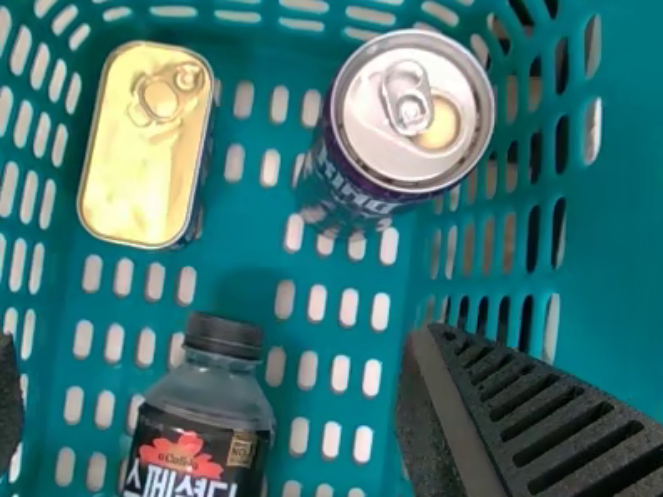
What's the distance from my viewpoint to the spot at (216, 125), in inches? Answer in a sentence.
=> Looking through the camera, the spot at (216, 125) is about 14.6 inches away.
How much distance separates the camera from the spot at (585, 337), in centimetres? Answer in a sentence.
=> The range from the camera to the spot at (585, 337) is 20.9 centimetres.
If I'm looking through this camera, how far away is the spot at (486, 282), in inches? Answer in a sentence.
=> The distance between the lens and the spot at (486, 282) is 11.1 inches.
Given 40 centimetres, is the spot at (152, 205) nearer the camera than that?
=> yep
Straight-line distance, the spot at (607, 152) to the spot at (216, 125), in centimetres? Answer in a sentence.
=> The real-world distance between the spot at (607, 152) and the spot at (216, 125) is approximately 22.2 centimetres.
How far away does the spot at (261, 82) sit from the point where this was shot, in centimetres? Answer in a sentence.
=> The distance between the lens and the spot at (261, 82) is 37.5 centimetres.
